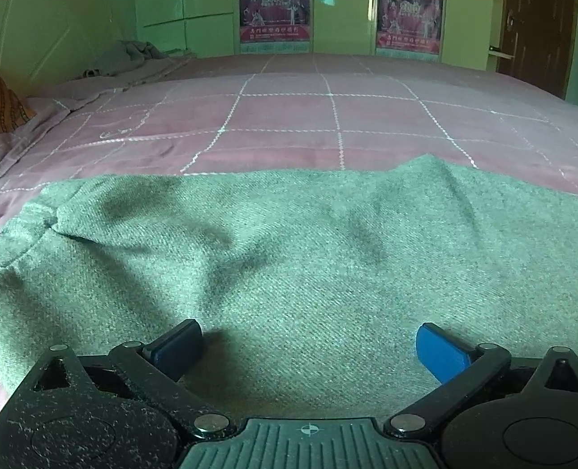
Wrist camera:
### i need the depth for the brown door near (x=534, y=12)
Approx. 151.8 cm

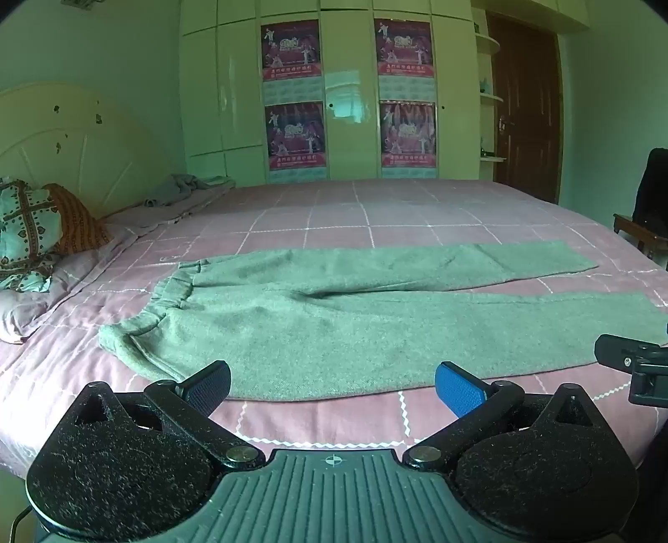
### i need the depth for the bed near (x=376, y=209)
Approx. 81.7 cm

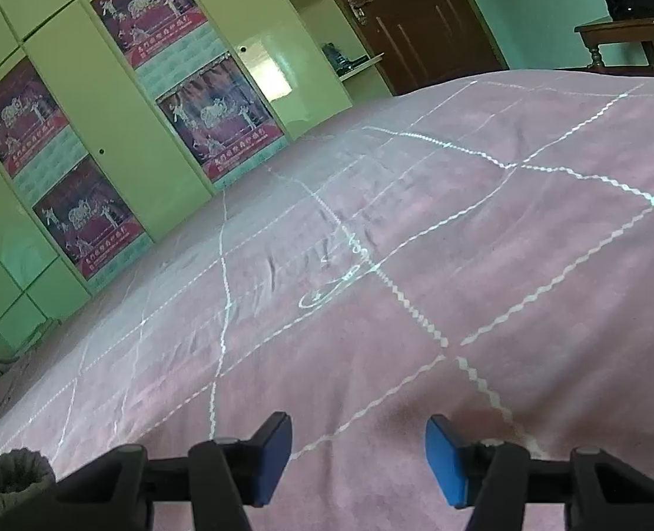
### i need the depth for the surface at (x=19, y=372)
Approx. 113.8 cm

